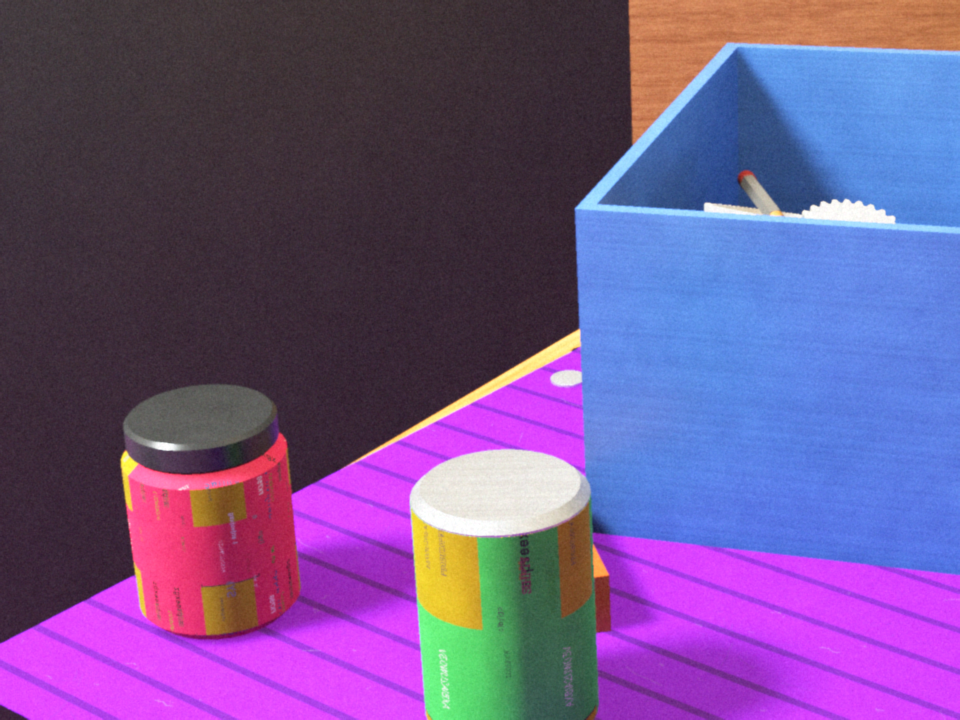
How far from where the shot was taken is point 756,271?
39.19 inches

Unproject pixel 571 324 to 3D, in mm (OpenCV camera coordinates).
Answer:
(76, -29, 1793)

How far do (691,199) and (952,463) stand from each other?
0.837ft

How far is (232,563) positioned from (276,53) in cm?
54.2

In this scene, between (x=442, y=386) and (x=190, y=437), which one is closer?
(x=190, y=437)

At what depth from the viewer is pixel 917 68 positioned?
4.042 feet

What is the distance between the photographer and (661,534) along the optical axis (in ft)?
3.50

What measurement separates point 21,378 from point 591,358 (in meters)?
0.42

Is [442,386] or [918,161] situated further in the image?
[442,386]

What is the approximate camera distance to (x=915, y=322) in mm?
979

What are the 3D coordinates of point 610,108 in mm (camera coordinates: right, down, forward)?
(107, -206, 1777)

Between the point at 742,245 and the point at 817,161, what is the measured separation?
0.30 meters

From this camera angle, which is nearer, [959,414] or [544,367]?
[959,414]

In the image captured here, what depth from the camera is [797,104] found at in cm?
126.4

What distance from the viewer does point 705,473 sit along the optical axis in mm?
1045

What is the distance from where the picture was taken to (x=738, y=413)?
3.368 ft

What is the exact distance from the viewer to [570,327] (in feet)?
5.88
